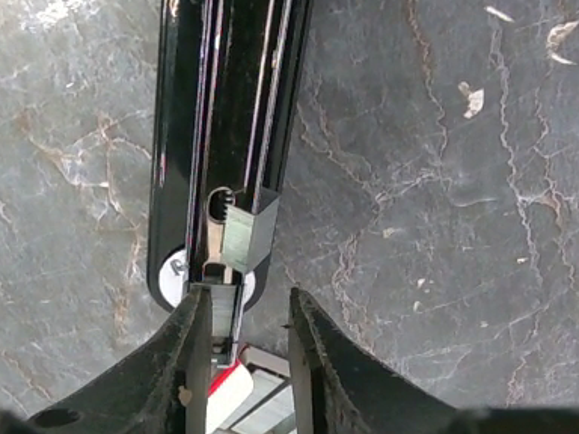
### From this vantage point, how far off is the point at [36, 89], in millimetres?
143

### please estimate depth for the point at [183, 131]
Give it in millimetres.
133

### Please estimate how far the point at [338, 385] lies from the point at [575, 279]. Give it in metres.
0.147

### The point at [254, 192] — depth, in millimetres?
138

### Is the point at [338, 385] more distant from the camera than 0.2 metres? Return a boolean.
False

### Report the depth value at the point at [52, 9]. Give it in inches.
5.2

